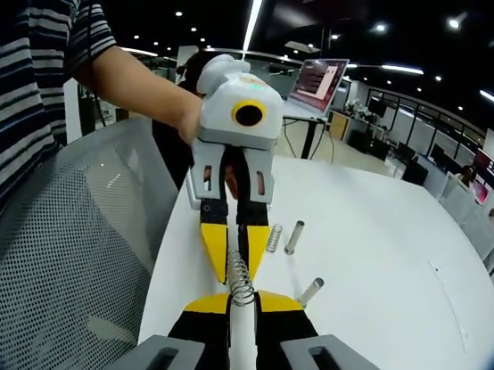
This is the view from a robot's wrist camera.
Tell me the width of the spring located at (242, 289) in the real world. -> 0.7 inches, roughly.
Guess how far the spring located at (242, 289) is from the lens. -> I'd estimate 4.9 inches.
